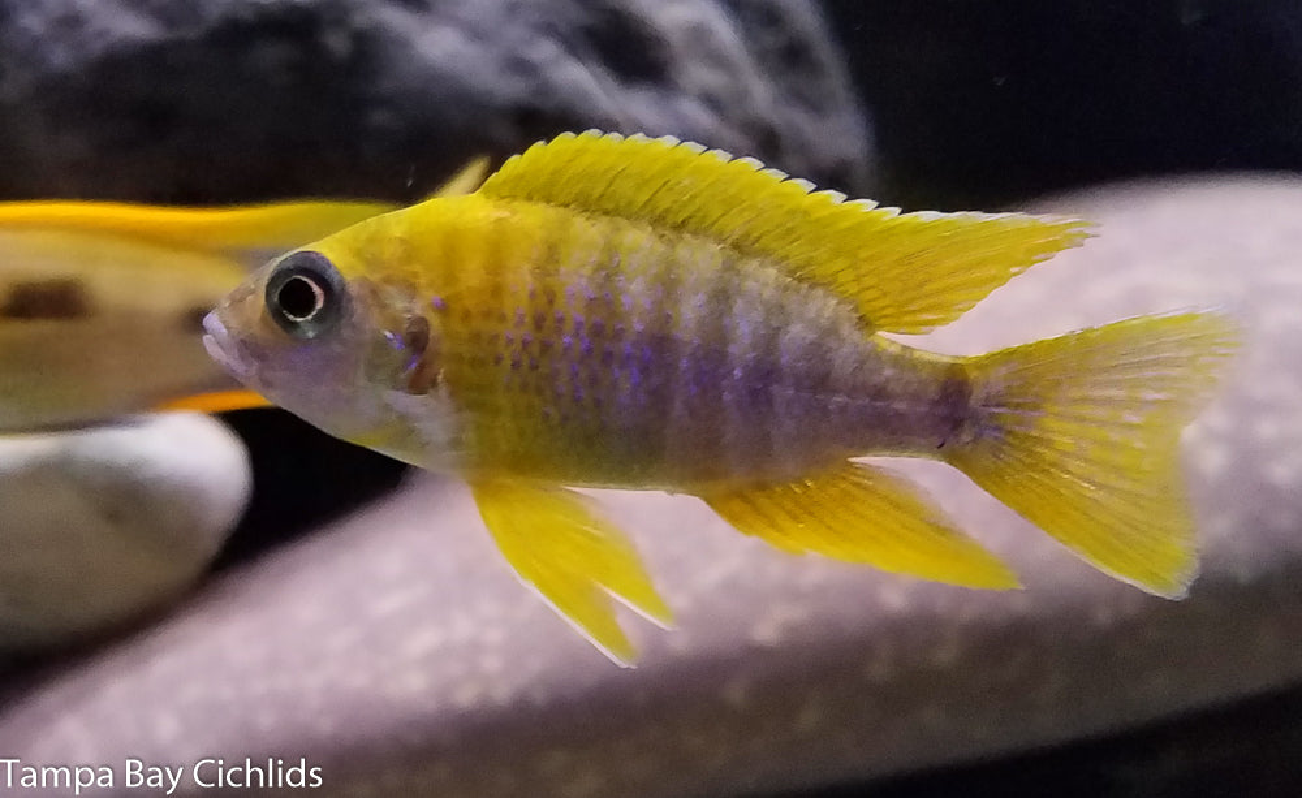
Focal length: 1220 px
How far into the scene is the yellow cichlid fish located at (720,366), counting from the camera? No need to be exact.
approx. 11cm
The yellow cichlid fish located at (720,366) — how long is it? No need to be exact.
approx. 8cm
